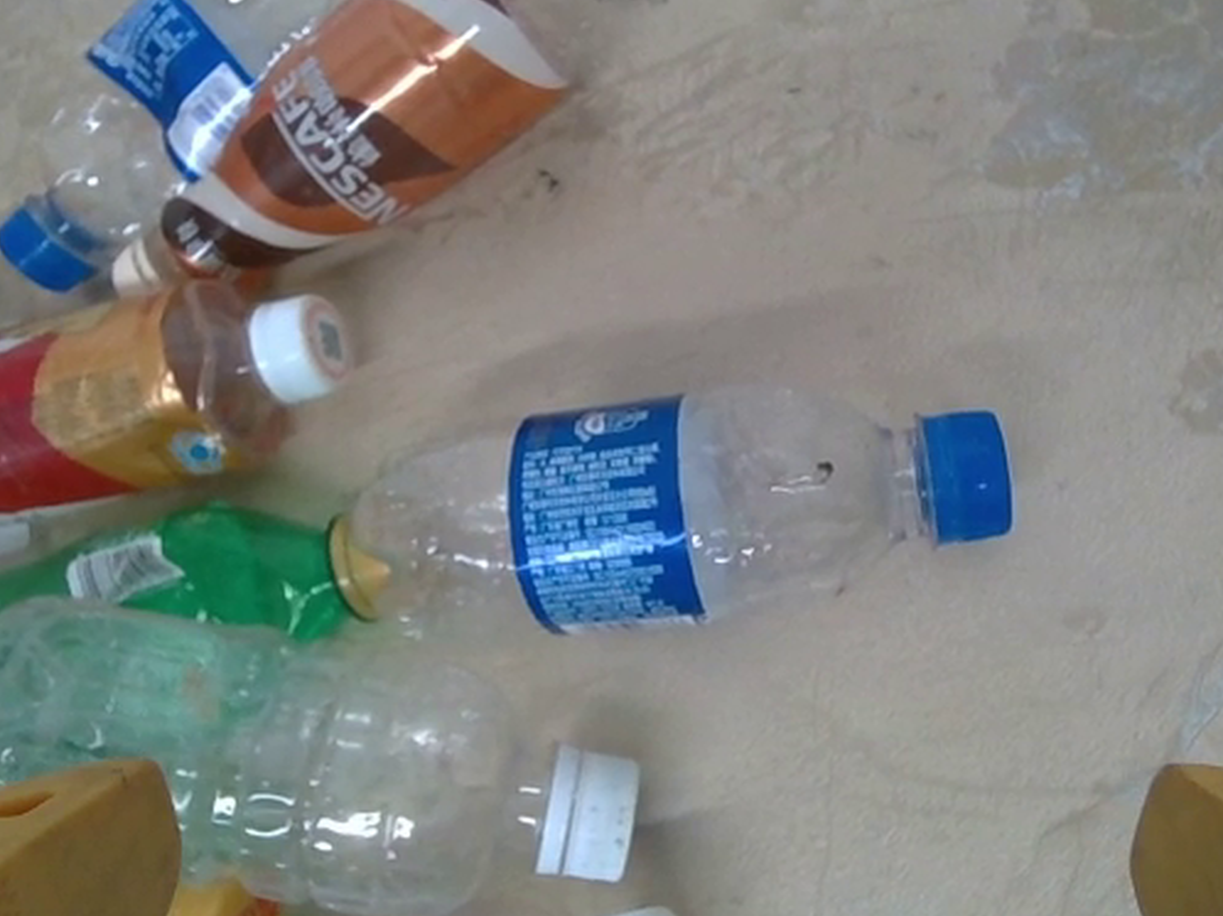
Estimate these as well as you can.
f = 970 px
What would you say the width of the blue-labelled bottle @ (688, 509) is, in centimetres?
5.2

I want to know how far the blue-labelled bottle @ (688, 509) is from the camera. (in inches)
8.5

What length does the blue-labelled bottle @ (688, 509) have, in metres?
0.177

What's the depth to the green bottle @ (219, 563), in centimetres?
27.7

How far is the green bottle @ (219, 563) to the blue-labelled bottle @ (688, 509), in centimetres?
14.7

